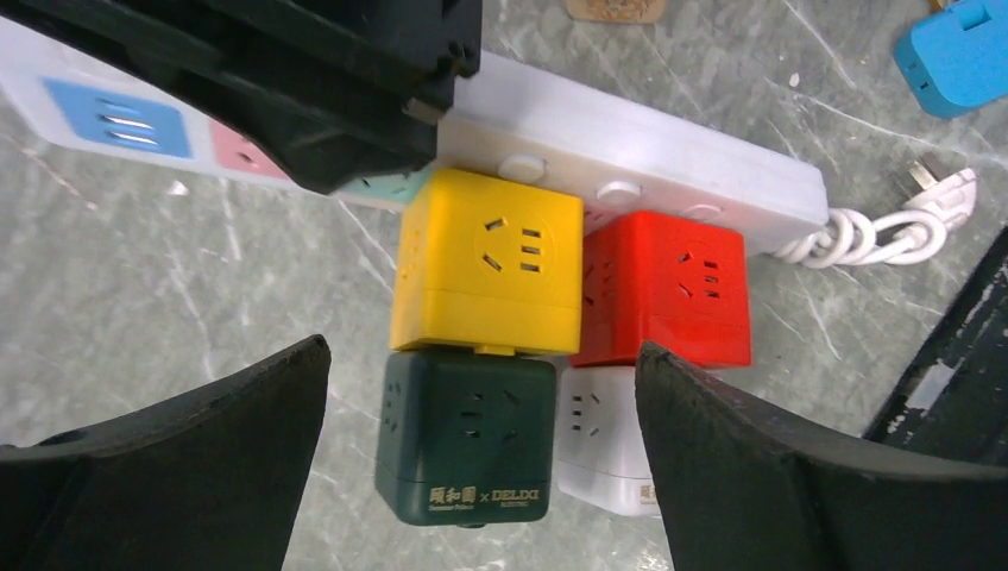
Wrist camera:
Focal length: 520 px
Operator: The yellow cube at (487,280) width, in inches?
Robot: 2.6 inches
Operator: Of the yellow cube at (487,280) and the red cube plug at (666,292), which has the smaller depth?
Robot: the yellow cube
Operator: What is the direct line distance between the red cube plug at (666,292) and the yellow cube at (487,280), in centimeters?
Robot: 7.7 centimeters
